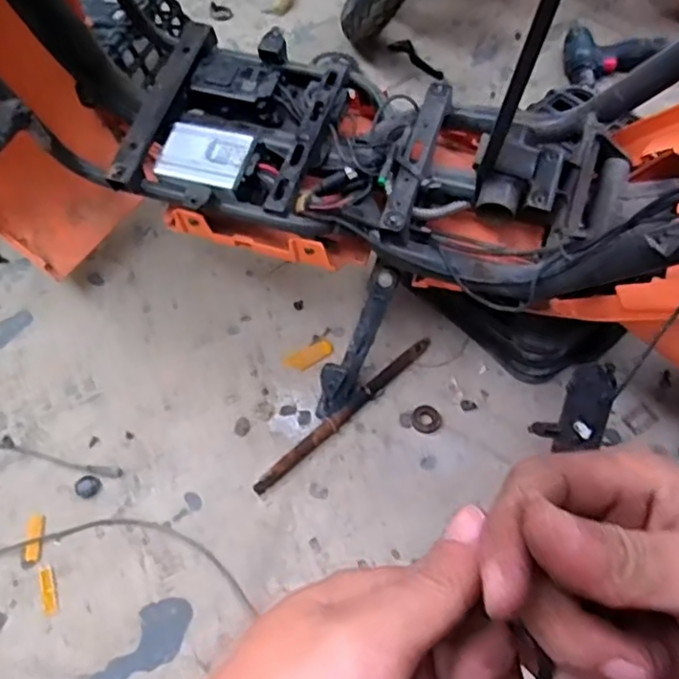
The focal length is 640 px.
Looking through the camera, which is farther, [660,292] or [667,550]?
[660,292]

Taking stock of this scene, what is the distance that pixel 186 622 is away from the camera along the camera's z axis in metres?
0.630

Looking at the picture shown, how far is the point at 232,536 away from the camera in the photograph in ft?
2.224

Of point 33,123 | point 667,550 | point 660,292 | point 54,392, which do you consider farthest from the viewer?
point 54,392

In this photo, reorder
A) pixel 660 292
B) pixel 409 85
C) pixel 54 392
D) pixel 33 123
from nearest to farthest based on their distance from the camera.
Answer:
1. pixel 660 292
2. pixel 33 123
3. pixel 54 392
4. pixel 409 85

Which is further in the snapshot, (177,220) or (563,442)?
(177,220)

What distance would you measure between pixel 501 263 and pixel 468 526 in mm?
449

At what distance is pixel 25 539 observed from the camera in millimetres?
668

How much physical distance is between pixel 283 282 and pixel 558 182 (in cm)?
39.1

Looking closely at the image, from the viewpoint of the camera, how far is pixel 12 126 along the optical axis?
1.984ft

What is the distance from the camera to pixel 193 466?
71.7 cm

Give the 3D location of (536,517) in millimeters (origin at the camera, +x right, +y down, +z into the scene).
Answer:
(52, 47, 169)

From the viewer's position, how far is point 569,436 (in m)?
0.633

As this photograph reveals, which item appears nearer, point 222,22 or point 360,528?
point 360,528

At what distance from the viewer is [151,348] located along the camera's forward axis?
79.8cm

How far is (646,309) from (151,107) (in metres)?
0.551

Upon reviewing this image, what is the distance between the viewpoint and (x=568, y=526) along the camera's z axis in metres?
0.170

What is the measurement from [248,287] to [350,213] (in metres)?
0.268

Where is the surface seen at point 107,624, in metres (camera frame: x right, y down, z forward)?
(-0.227, 0.278, 0.624)

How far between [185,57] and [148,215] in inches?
10.12

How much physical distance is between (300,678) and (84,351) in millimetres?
712

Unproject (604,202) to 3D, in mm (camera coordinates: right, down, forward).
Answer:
(260, -135, 625)

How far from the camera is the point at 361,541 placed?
0.685 m
